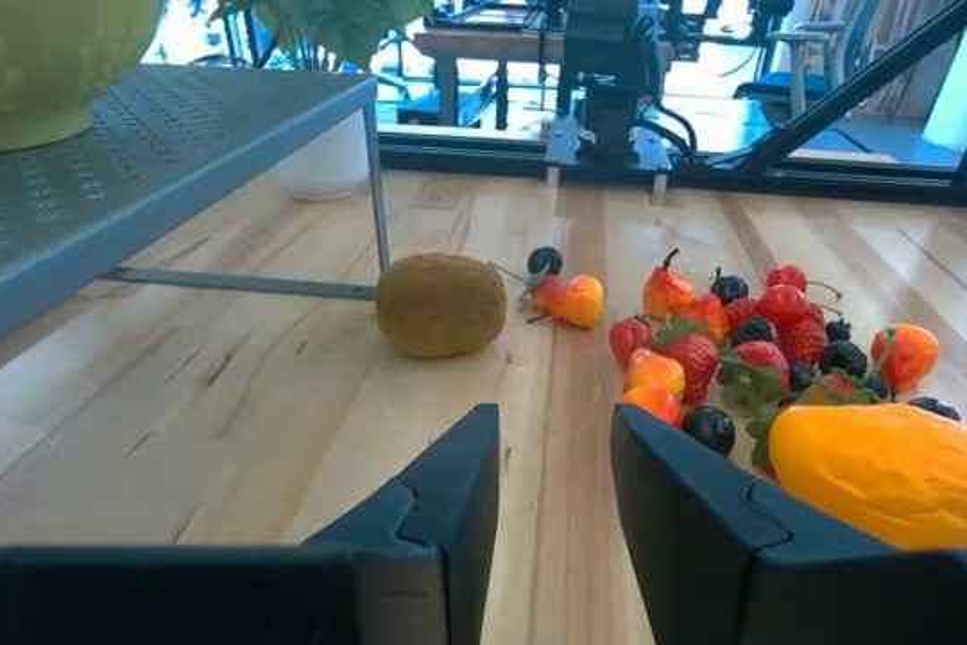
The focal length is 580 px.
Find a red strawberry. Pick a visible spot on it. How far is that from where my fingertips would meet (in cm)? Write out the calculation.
Where the fingertips would meet: at (566, 429), depth: about 11.0 cm
Red strawberry: at (801, 337), depth: about 32.4 cm
Ahead = object depth - fingertip depth = 32.4 - 11.0 = 21.4 cm
Right of the fingertips: about 15.2 cm
Down from the fingertips: about -1.3 cm
Total distance = sqrt(ahead^2 + right^2 + down^2) = sqrt(21.4^2 + 15.2^2 + (-1.3)^2) = 26.3 cm
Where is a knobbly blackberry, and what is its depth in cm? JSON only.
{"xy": [844, 357], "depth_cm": 31.2}
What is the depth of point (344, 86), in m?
0.286
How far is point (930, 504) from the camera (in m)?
0.195
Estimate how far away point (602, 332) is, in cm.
35.3
